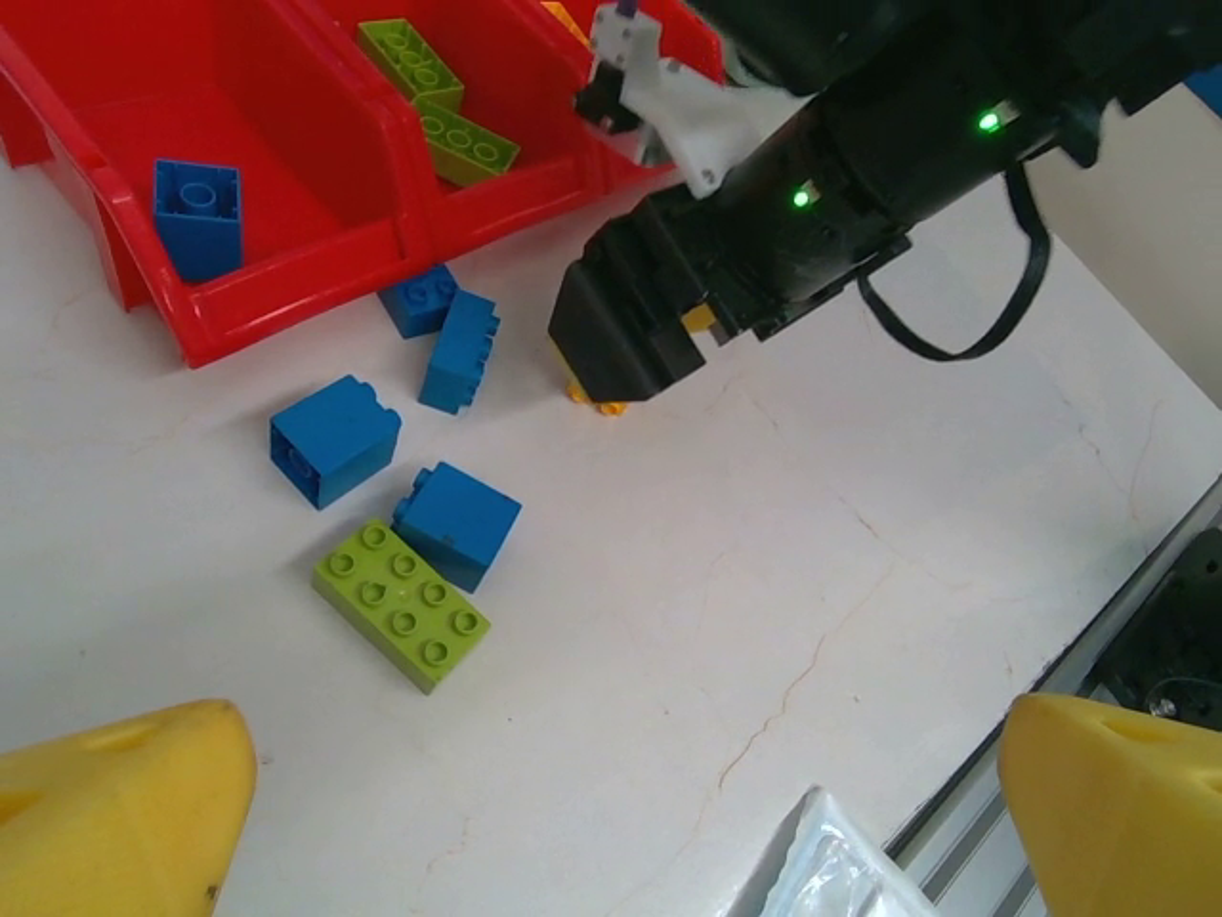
1. If the green brick @ [375, 581] is the target, which direction of camera turn would worsen the aim, left or right?
right
2. If the green brick @ [375, 581] were pushed a little toward the right edge of the frame, would it get farther from the centre?
no
